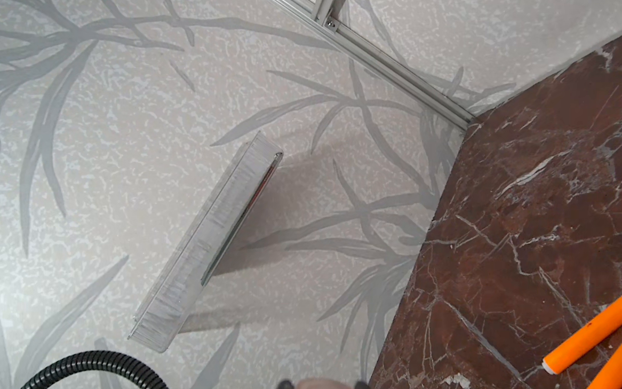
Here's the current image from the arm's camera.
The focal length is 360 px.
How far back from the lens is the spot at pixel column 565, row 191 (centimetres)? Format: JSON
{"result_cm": 43}

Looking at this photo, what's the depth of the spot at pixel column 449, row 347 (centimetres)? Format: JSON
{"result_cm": 49}

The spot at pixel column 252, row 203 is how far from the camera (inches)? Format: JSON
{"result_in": 23}

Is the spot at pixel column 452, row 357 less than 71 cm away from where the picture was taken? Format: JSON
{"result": true}

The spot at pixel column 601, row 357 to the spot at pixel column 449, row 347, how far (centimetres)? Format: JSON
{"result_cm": 20}

